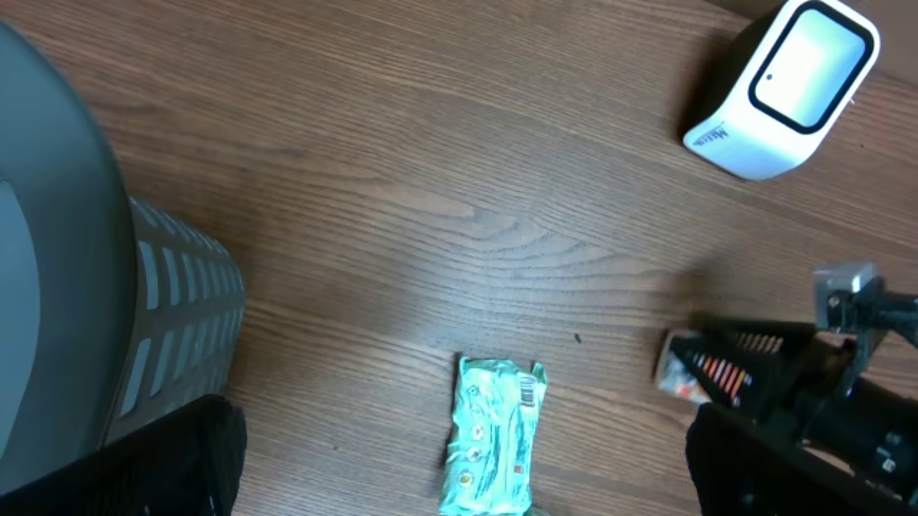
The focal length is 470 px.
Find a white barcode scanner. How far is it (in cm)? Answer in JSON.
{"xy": [801, 56], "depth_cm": 35.6}
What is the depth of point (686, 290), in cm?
42.5
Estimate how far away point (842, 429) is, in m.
0.28
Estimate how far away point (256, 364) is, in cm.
36.6
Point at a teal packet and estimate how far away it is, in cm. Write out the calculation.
Location: (498, 389)
Edge pixels: (453, 434), (532, 443)
Apparent size = √((532 − 453)² + (443 − 434)²) = 80 px
Actual size ≈ 6.4 cm
Distance from the camera = focal length × actual size ÷ apparent size = 470 × 6.4 ÷ 80 = 37.6 cm
